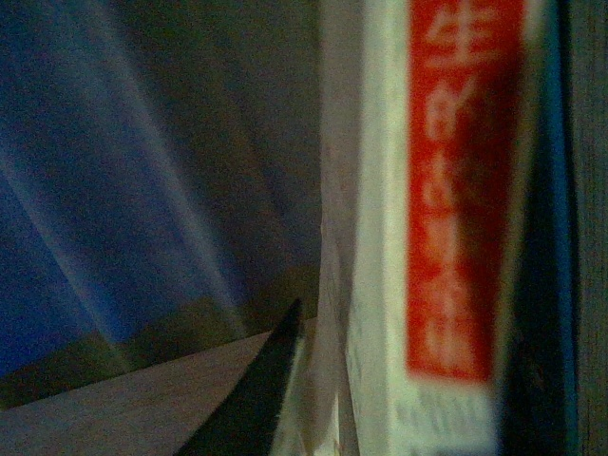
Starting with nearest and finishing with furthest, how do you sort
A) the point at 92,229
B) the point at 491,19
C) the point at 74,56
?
the point at 491,19 → the point at 74,56 → the point at 92,229

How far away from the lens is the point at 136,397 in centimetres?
28.0

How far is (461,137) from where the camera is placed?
0.062m

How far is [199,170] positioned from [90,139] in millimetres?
93

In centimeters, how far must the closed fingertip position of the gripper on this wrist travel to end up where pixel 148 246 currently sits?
29.6

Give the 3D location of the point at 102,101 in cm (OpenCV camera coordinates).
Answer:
(-16.4, -10.8, 30.6)

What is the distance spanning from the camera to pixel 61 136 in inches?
12.34

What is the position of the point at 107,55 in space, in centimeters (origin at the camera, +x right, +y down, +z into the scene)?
(-15.4, -13.9, 29.4)

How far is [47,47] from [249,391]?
0.340 meters

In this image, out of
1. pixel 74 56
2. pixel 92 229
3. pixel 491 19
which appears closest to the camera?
pixel 491 19

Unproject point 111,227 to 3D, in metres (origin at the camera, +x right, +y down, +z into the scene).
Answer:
(-0.176, -0.005, 0.345)

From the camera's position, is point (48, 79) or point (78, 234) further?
point (78, 234)

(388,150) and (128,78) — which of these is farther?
(128,78)

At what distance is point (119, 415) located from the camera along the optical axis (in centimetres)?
26.6

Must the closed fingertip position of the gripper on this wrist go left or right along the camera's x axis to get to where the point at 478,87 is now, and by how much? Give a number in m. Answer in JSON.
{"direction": "right", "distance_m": 0.019}

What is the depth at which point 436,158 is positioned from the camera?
63 millimetres

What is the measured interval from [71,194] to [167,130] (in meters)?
0.104

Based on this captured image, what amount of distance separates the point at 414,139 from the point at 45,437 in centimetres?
33.1

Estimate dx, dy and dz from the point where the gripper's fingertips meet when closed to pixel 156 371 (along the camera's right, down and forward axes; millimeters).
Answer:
(-128, 91, 203)

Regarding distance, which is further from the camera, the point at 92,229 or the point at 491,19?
the point at 92,229

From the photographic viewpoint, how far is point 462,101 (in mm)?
61

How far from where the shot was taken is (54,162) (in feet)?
1.050

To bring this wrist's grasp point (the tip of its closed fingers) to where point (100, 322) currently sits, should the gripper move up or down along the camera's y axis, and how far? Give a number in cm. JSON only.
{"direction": "down", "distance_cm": 6.7}

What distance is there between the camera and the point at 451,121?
0.062 metres

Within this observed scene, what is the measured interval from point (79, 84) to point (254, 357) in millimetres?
317

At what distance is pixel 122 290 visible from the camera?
1.206 feet

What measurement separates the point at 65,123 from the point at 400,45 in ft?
1.090
